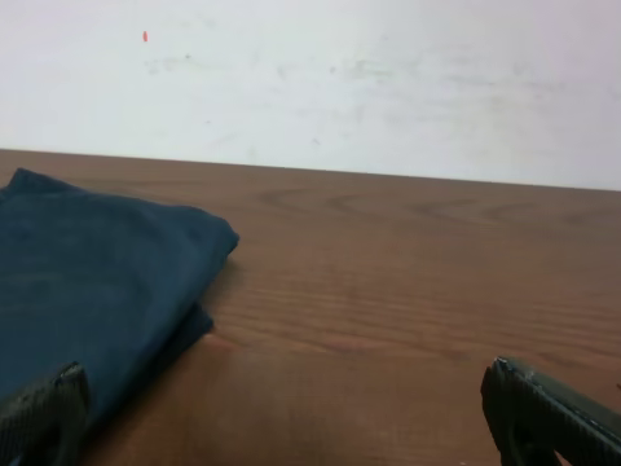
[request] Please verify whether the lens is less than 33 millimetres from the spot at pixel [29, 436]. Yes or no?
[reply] no
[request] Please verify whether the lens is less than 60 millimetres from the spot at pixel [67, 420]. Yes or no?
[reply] no
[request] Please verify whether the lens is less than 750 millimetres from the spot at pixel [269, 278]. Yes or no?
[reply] yes
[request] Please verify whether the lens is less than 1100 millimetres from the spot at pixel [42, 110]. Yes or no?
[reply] yes
